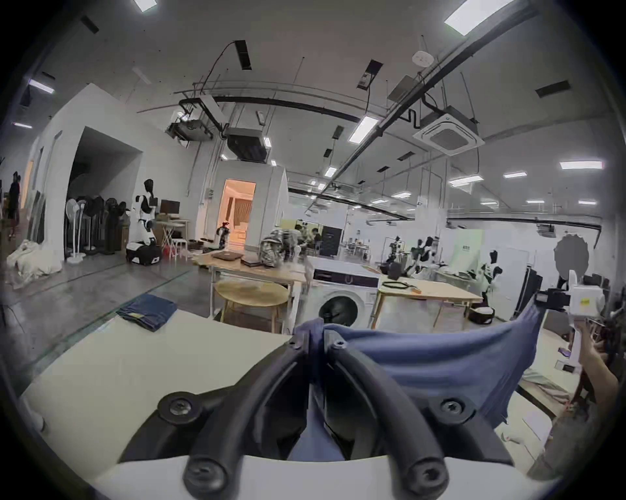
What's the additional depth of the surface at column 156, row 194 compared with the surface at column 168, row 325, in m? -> 3.12m
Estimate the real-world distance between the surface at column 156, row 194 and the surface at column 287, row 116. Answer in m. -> 5.39m
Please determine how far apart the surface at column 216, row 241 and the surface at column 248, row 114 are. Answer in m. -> 5.95m
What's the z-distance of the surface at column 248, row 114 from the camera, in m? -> 5.90m
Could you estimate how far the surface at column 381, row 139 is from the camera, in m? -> 6.39m
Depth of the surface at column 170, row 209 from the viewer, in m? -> 4.20m
